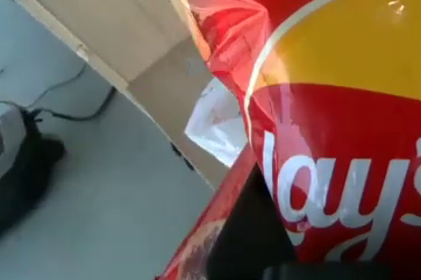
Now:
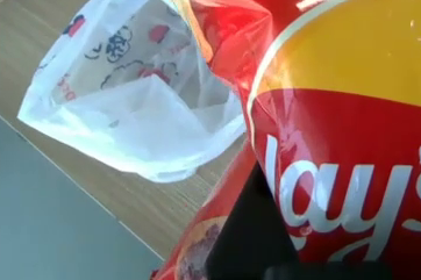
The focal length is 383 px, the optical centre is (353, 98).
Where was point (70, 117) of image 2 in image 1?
[221, 136]
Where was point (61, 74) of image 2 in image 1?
[215, 103]
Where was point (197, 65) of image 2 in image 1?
hidden
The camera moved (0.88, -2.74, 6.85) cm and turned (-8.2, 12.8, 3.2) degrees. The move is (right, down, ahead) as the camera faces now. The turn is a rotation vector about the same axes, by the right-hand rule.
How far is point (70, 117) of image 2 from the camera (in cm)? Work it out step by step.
In image 1: (221, 136)
Lens distortion: small
Without the rotation = (221, 136) rotated by (8.2, -12.8, -3.2) degrees = (118, 93)
Parallax in x = 118 − 70 = 48 px
Pixels from centre = 118 − 353 = -235 px
Depth = (focal length × move right − pixels from centre × move ahead) / parallax = (383 × 0.88 − (-235) × 6.85) / 48 = (337.04 − (-1609.75)) / 48 = 1946.79 / 48 = 40.6 cm
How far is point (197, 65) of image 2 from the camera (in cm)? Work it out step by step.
In image 1: hidden, so can't triangulate
Depth by eye ≈ 49.8 cm
